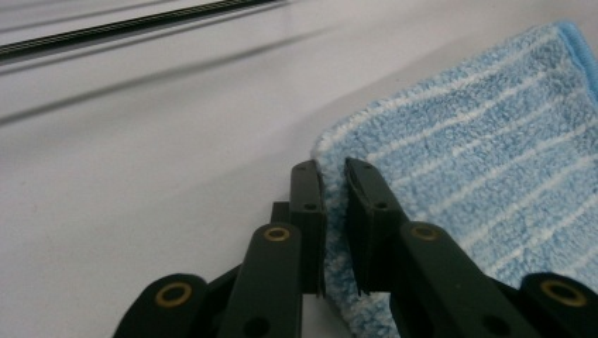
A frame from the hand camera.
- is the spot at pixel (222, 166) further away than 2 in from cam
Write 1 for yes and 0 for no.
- 1
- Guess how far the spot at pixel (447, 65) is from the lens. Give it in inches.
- It's 6.5 in away.
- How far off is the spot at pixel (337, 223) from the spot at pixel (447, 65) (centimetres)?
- It's about 12.5 cm.
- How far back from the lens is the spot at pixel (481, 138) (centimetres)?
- About 11.2 cm from the camera.
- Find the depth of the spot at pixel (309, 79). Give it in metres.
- I'd say 0.140 m.
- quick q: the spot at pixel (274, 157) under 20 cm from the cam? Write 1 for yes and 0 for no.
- 1
